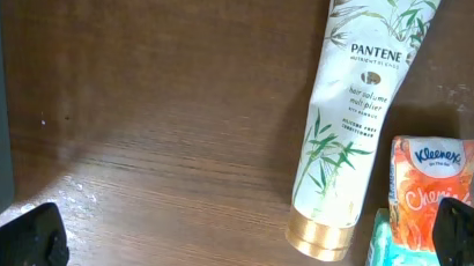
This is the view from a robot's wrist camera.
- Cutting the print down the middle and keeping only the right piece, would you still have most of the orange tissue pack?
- Yes
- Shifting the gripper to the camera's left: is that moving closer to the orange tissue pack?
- No
